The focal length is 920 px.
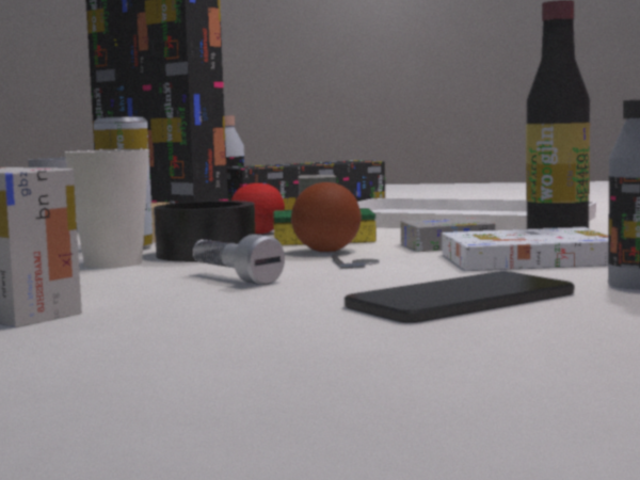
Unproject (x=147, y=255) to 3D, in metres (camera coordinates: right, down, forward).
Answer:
(-0.168, 0.015, 0.894)

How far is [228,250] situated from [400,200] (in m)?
0.55

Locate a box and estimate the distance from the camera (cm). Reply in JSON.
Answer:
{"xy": [164, 79], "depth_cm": 111.0}

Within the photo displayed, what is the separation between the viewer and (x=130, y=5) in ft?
3.73

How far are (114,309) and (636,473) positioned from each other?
15.70 inches

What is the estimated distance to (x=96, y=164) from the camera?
79.6 centimetres

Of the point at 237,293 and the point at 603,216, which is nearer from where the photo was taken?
the point at 237,293

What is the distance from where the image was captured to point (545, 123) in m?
0.88

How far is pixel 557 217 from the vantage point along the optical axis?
889mm

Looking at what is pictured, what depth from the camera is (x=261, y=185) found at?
1.03m

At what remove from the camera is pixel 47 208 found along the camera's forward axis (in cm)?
59.4

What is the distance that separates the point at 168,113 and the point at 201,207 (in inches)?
9.32

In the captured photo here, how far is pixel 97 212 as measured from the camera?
2.646 feet

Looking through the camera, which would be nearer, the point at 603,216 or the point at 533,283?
the point at 533,283

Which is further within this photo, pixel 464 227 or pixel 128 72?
pixel 128 72

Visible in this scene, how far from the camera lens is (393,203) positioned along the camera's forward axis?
1252 millimetres

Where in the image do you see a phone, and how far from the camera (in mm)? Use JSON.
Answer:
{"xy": [457, 296], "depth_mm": 606}

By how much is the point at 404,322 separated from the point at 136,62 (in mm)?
696

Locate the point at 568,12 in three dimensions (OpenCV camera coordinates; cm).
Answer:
(23.5, -21.6, 88.0)
